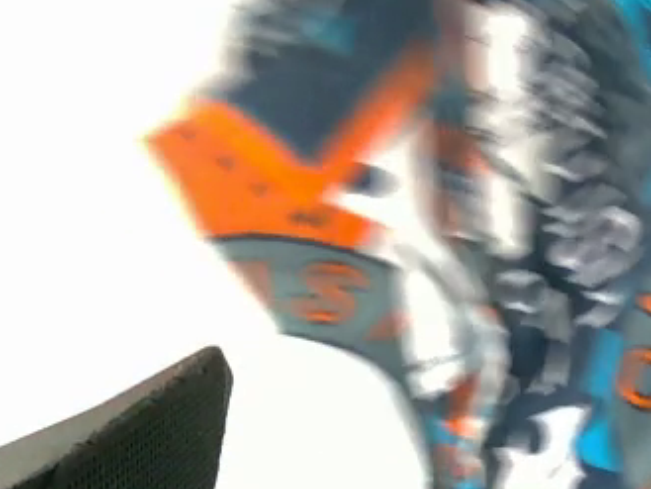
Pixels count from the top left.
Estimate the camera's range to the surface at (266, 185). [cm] 26.0 cm.
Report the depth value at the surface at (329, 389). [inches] 10.7 in.
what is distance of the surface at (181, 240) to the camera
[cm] 27.3 cm.
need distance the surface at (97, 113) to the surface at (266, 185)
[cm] 6.1 cm.
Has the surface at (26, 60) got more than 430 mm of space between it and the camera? No.
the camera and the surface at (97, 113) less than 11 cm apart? No.
